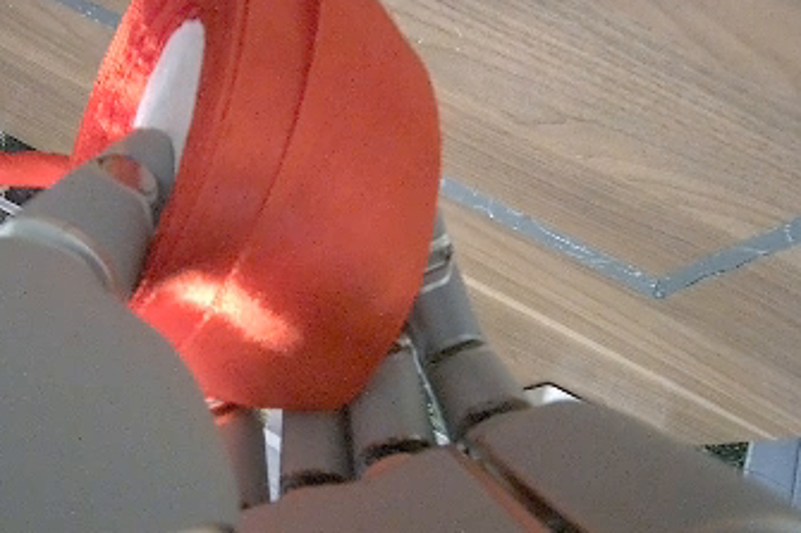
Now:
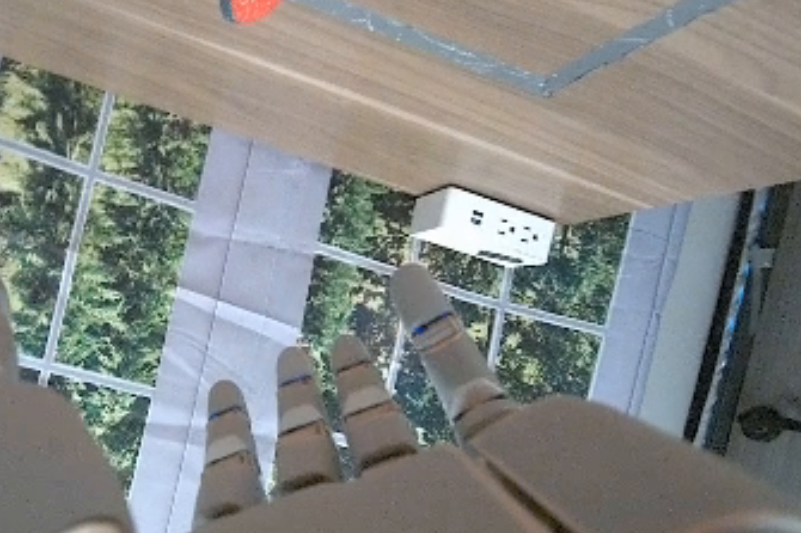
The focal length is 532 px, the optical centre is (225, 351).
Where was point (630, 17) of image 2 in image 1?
[747, 229]
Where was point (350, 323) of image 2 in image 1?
hidden
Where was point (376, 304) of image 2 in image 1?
hidden
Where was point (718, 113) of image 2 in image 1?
out of view
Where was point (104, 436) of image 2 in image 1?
out of view
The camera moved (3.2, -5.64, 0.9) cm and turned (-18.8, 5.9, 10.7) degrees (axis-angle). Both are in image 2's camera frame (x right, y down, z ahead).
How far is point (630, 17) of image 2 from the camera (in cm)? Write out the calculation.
In image 1: (747, 229)
Lens distortion: small, but non-square pixels can throw off triangulation
Depth by eye ≈ 29.1 cm
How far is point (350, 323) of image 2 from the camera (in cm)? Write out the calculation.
In image 1: hidden, so can't triangulate
Depth by eye ≈ 64.0 cm
